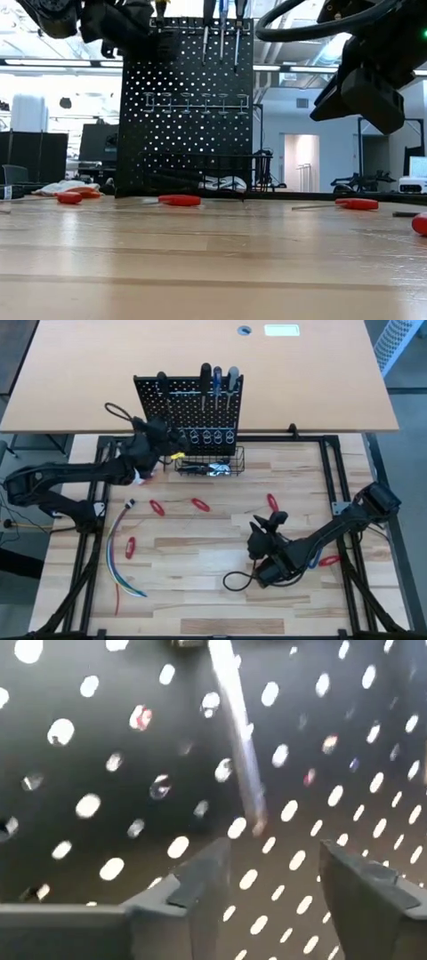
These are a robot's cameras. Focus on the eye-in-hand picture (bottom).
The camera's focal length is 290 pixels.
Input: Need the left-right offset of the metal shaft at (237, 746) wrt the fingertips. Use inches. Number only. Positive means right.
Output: -0.6
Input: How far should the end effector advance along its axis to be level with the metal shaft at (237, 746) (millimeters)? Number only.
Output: 12
